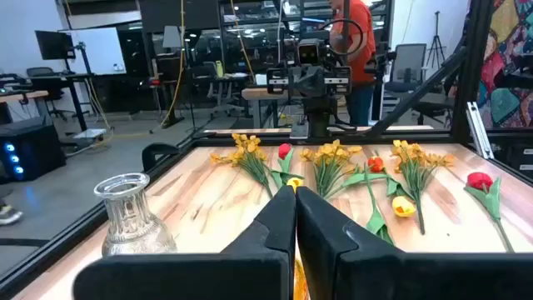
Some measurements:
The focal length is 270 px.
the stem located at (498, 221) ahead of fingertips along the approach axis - 23 centimetres
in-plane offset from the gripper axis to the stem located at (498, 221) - right: 32 centimetres / down: 17 centimetres
